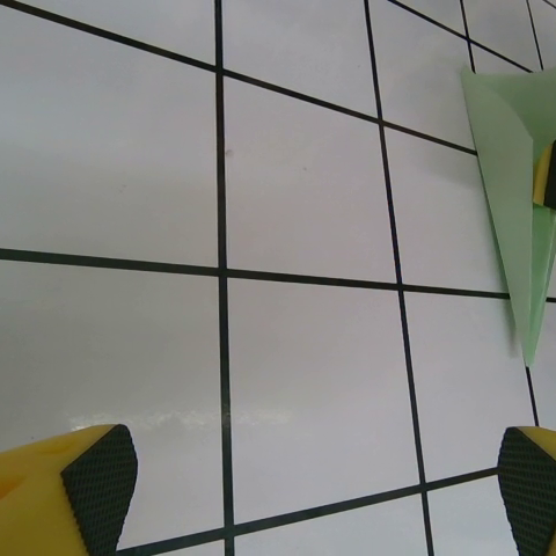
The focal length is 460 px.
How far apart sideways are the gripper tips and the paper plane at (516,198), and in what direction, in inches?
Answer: Close to 4.9 inches right.
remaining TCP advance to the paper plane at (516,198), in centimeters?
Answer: 20.8 centimeters more.
